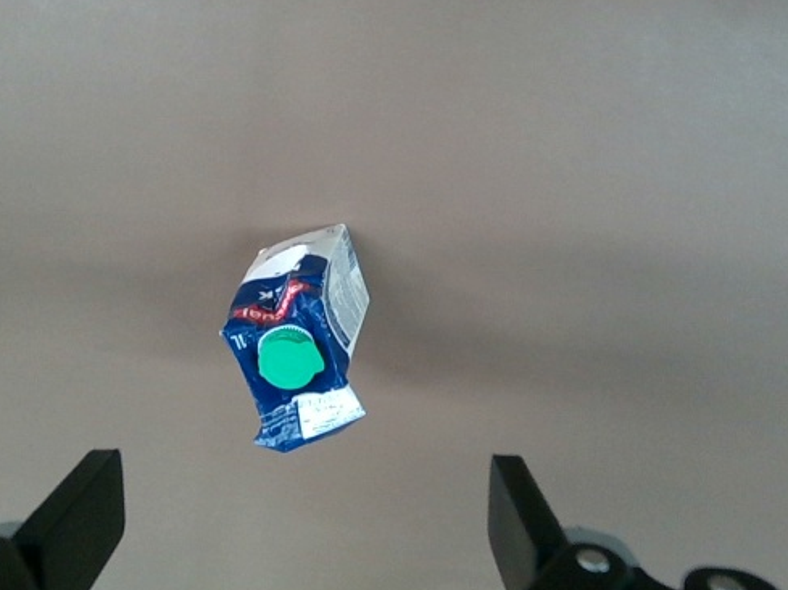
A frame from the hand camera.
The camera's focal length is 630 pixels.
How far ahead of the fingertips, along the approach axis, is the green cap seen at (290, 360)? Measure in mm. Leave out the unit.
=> 158
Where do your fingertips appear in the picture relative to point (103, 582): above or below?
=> above
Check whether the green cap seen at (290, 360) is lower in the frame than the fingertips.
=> no
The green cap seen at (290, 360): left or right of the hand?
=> left
